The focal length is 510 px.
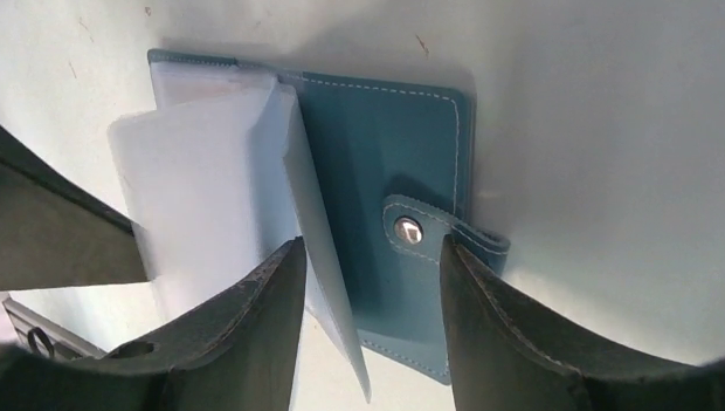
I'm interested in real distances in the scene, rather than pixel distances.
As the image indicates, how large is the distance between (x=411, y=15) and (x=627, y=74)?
0.059 metres

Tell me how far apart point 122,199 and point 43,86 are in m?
0.098

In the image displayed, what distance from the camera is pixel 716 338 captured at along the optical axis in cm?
11.6

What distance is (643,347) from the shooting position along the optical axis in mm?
129

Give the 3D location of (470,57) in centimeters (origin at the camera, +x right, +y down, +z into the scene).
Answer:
(2.9, -3.9, 13.1)

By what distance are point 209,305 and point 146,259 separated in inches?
3.18

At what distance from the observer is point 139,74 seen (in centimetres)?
24.6

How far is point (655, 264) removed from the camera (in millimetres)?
119

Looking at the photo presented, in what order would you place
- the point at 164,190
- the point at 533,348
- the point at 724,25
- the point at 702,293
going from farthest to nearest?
the point at 164,190 > the point at 702,293 > the point at 724,25 > the point at 533,348

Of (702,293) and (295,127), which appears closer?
(702,293)

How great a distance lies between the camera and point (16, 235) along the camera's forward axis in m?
0.165

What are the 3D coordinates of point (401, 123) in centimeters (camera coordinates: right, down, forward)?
(1.2, -2.5, 15.3)

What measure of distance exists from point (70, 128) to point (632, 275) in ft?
1.103

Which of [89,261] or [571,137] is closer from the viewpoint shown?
[571,137]

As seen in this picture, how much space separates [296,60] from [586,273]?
11.4 cm

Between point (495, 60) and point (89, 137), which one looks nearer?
point (495, 60)

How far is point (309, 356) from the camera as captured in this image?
23.9 centimetres

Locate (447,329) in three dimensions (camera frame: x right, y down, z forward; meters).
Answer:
(0.023, 0.034, 0.137)

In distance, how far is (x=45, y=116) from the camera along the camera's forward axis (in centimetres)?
35.5

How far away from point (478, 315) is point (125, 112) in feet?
0.791

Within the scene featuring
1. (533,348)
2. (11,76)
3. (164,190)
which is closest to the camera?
(533,348)

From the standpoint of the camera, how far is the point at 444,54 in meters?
0.136

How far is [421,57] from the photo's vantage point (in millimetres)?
141
